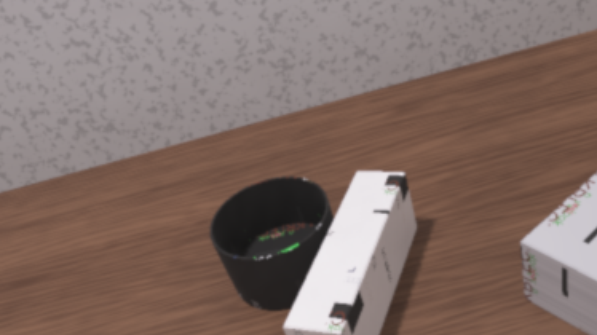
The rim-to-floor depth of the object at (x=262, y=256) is 3.3cm.
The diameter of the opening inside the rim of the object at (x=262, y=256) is 5.9cm.
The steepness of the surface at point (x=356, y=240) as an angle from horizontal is 0 degrees.
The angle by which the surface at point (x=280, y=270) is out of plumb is 1 degree.
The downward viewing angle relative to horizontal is 35 degrees.
